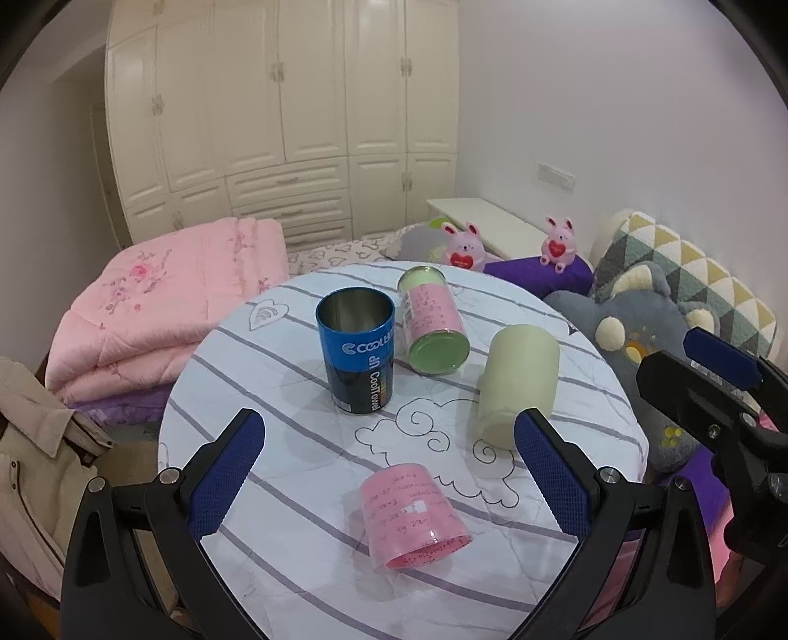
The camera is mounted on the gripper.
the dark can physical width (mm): 58
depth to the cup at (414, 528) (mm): 150
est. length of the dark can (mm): 118
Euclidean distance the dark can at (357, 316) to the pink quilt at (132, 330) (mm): 756
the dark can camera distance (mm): 277
